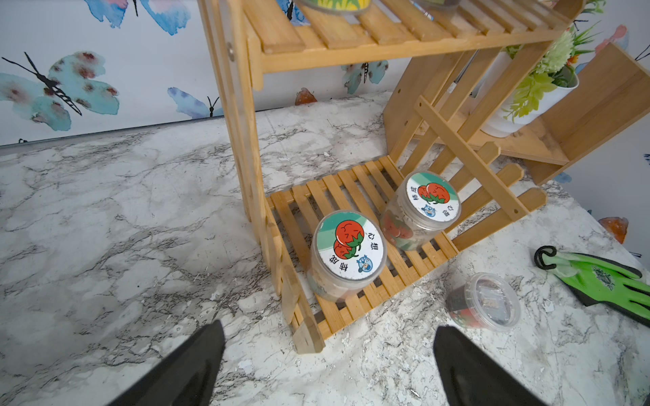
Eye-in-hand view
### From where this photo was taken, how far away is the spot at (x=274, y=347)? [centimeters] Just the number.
28.0

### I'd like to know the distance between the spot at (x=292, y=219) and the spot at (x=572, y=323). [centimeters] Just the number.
49.0

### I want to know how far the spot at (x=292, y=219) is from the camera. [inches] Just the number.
13.8

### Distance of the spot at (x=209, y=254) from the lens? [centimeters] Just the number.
31.7

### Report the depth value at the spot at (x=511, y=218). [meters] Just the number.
0.285

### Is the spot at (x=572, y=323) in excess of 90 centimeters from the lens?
nope

